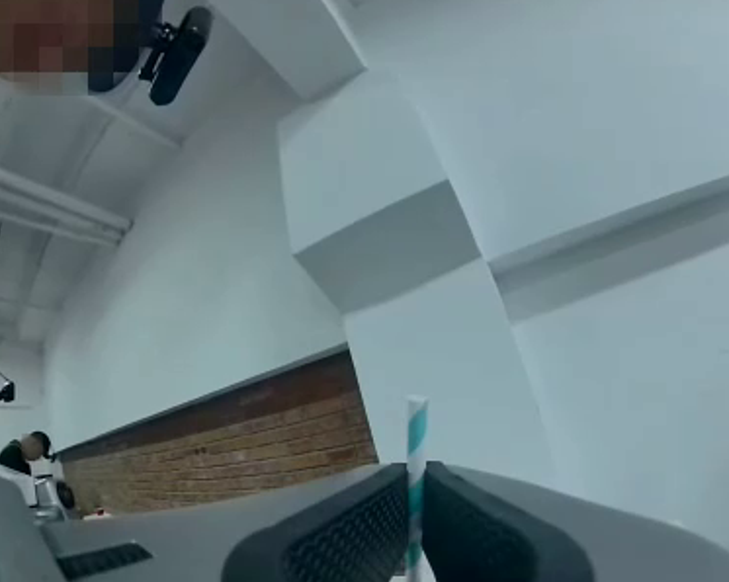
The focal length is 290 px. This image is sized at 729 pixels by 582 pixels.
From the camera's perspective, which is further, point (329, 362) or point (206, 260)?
point (206, 260)

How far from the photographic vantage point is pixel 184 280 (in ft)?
4.109

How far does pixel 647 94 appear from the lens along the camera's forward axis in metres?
0.497

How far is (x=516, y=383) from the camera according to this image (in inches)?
22.46

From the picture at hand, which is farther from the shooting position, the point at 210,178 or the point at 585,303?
the point at 210,178

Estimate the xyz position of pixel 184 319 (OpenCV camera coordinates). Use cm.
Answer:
(-76.9, 11.0, 120.0)

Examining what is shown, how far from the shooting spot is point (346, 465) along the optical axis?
34.32 inches

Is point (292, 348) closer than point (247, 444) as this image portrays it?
Yes

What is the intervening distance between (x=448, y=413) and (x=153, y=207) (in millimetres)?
1937

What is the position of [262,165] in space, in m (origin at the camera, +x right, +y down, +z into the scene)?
(-0.417, -0.505, 1.156)

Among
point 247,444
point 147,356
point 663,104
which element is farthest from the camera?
point 147,356

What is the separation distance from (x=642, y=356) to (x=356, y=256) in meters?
0.766

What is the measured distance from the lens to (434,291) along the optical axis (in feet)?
2.079

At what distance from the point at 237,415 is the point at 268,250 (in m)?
0.671

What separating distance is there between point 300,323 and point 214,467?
88.7 centimetres

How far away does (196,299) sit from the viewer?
3.861 ft

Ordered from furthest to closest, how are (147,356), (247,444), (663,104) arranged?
(147,356), (247,444), (663,104)

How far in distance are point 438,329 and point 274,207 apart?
0.754 meters

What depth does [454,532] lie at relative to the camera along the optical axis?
0.072 m

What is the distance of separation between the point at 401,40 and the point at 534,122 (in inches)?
24.48

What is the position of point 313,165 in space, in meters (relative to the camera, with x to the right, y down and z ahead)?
(-0.133, -0.317, 0.731)

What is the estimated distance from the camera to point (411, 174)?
0.598 metres

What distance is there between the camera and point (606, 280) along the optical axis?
2.010 feet
